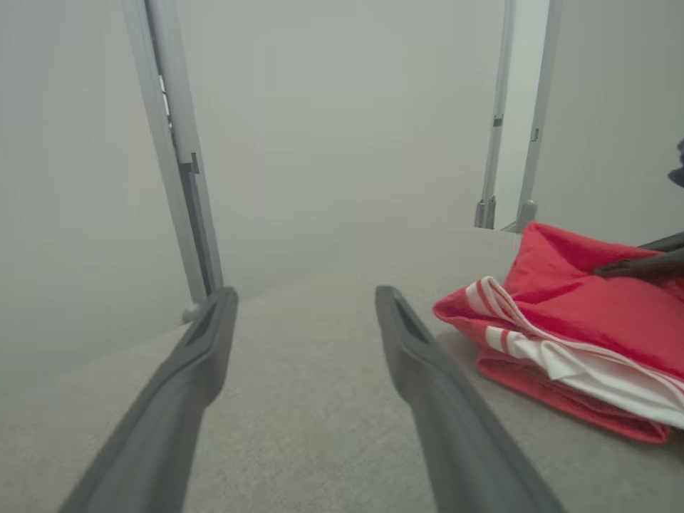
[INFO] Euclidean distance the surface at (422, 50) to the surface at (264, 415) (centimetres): 89
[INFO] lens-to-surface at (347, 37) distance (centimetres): 70
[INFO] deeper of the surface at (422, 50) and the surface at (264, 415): surface at (422, 50)
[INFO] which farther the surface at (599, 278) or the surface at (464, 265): surface at (464, 265)
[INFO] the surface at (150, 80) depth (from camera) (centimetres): 49
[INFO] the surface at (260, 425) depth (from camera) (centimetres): 21
